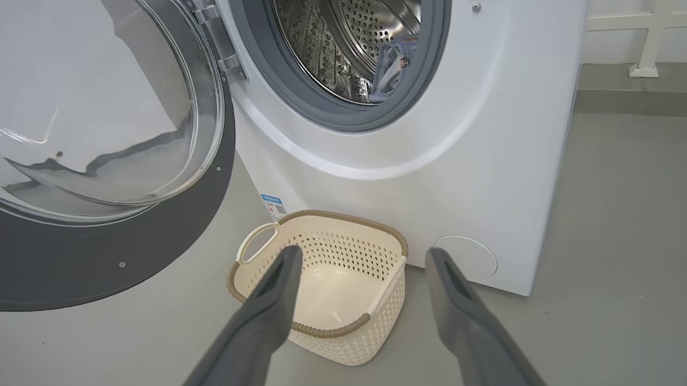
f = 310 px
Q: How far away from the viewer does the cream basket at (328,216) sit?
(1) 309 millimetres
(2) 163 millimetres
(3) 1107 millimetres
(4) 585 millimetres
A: (4) 585 millimetres
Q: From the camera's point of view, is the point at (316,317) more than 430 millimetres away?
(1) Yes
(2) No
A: (1) Yes
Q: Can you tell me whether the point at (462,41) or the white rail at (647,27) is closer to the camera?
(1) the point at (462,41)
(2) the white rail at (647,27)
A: (1) the point at (462,41)
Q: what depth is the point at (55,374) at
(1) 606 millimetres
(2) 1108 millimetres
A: (1) 606 millimetres
